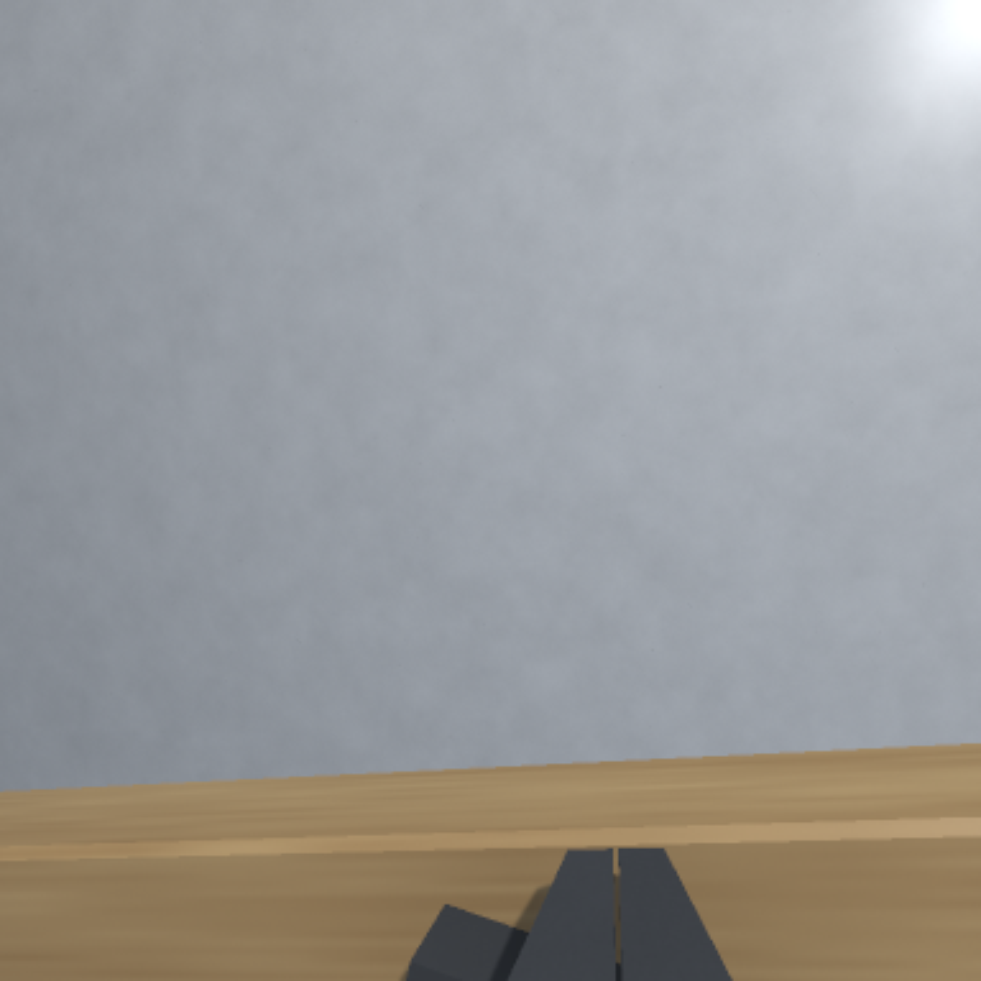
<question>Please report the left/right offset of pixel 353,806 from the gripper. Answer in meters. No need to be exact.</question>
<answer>left 0.05</answer>
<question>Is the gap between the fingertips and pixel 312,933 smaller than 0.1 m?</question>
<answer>Yes</answer>
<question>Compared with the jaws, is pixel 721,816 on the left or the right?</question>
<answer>right</answer>
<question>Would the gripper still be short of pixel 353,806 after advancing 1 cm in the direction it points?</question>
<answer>Yes</answer>
